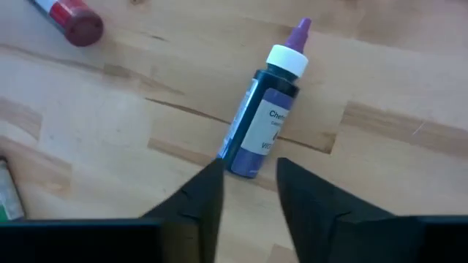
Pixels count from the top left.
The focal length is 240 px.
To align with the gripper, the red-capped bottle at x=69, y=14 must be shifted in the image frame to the right.
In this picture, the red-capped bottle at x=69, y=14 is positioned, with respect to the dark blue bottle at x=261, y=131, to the left.
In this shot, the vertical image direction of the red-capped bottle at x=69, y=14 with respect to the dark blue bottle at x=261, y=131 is up.
